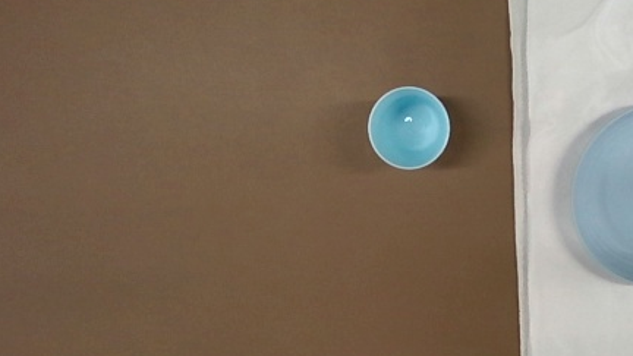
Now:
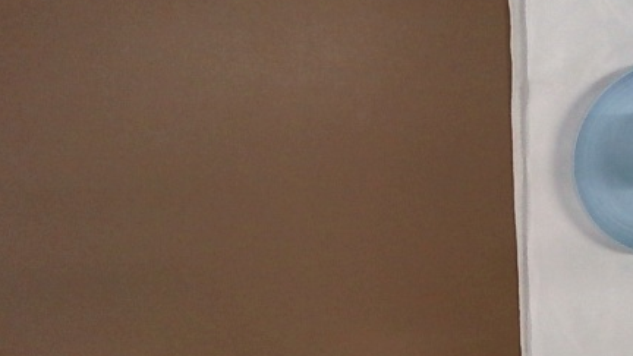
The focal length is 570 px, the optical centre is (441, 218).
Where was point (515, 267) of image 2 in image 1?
[516, 297]
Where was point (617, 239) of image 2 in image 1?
[614, 270]
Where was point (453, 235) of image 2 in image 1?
[457, 266]
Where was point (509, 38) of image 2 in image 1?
[511, 80]
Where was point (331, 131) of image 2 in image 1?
[340, 166]
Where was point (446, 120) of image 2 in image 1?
[450, 157]
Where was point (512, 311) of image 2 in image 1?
[513, 339]
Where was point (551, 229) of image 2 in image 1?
[551, 260]
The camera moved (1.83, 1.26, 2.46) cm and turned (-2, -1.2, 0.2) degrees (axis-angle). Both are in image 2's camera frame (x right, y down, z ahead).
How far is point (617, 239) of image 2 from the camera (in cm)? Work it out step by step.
In image 1: (614, 270)
Lens distortion: small
Corrected for the turn = (614, 270) rotated by (2, 1.2, -0.2) degrees = (627, 250)
Shift in y = 250 - 239 = 11 px
Pixels from centre = 250 - 218 = 32 px
Depth = (focal length * move down - pixels from centre * move ahead) / shift = (570 * 1.26 - 32 * 2.46) / 11 = (718.2 - 78.72) / 11 = 639.48 / 11 = 58.1 cm
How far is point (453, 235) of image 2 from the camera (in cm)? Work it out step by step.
In image 1: (457, 266)
Lens distortion: small
Corrected for the turn = (457, 266) rotated by (2, 1.2, -0.2) degrees = (469, 246)
Shift in x = 469 - 453 = 16 px
Pixels from centre = 469 - 441 = 28 px
Depth = (focal length * move right - pixels from centre * move ahead) / shift = (570 * 1.83 - 28 * 2.46) / 16 = (1043.1 - 68.88) / 16 = 974.22 / 16 = 60.9 cm
